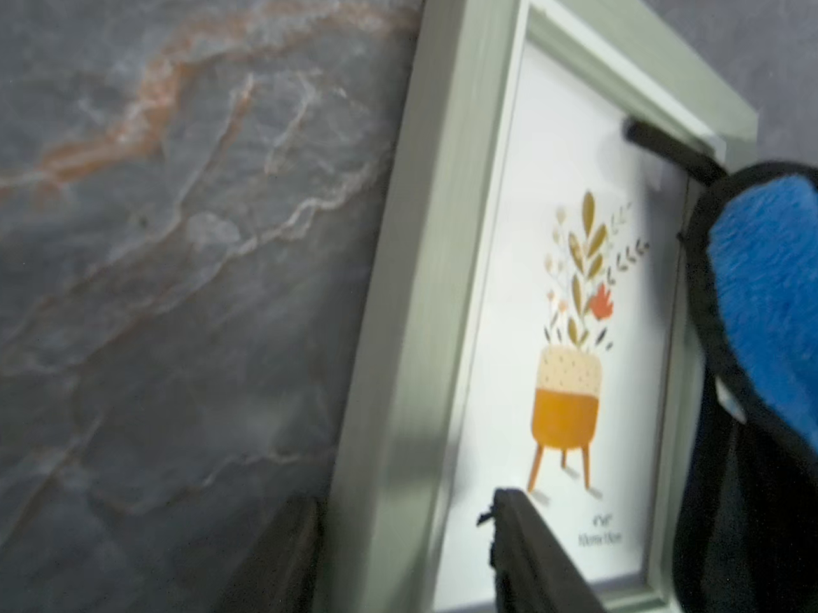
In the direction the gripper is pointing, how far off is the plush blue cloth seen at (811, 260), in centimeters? ~4.6 centimeters
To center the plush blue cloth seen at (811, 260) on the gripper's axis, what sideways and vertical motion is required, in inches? right by 4.7 inches and up by 1.5 inches
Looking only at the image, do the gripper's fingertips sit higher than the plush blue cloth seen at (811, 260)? no
